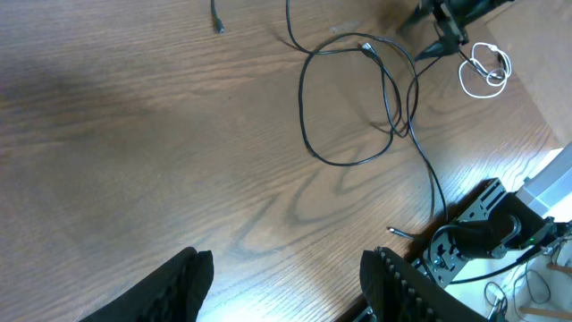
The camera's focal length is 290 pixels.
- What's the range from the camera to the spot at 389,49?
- 62.4cm
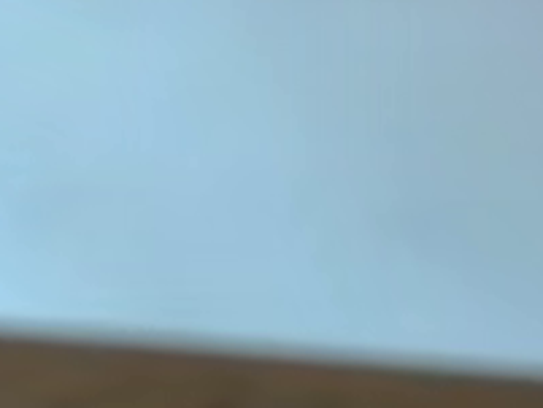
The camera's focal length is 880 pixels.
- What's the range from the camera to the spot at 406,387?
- 78.3cm
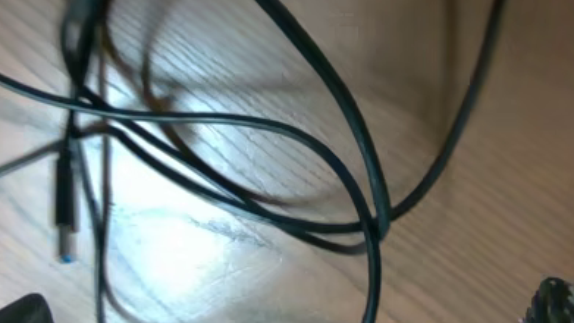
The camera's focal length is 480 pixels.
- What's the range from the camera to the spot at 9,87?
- 23.6cm
